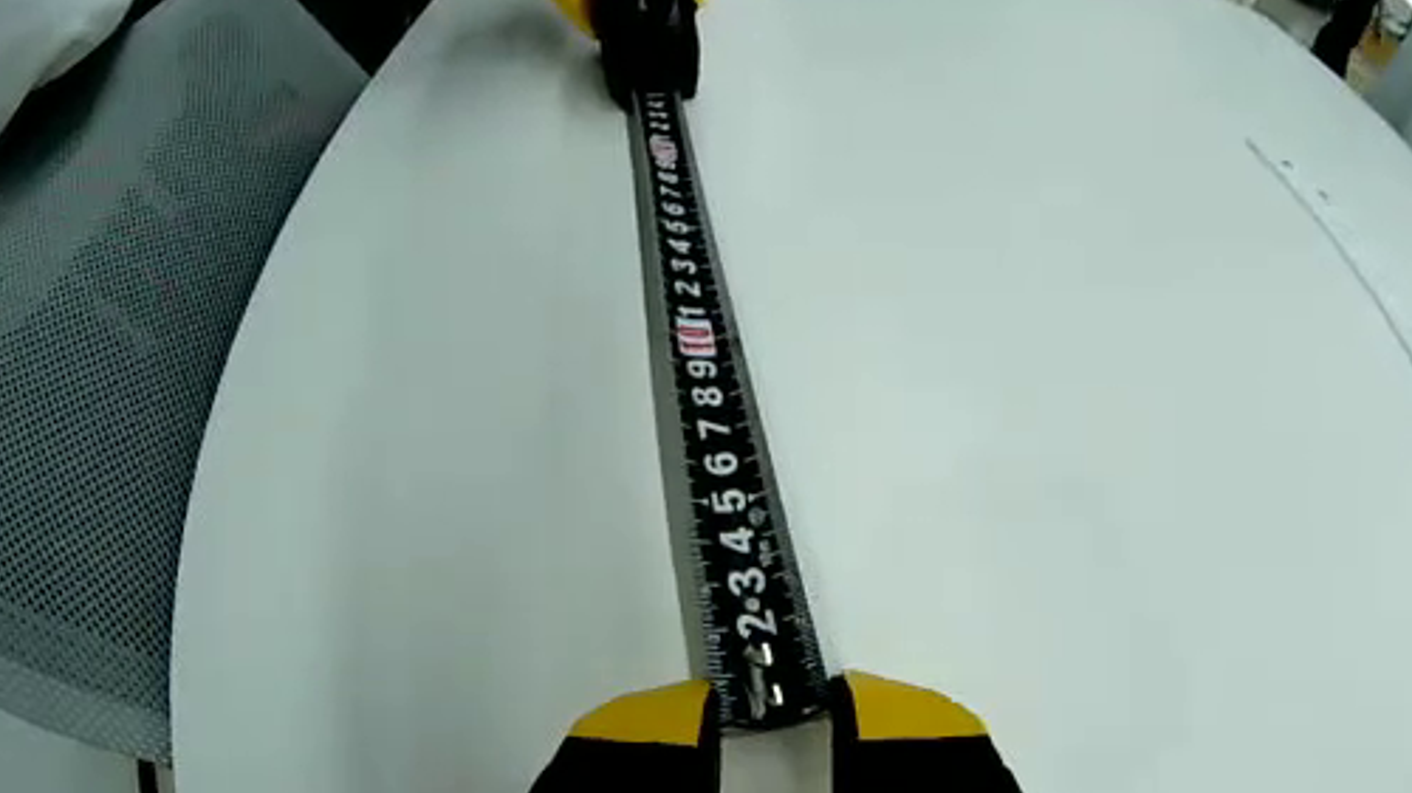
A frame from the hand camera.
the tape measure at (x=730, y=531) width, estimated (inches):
1.0
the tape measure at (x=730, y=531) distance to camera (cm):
13.5
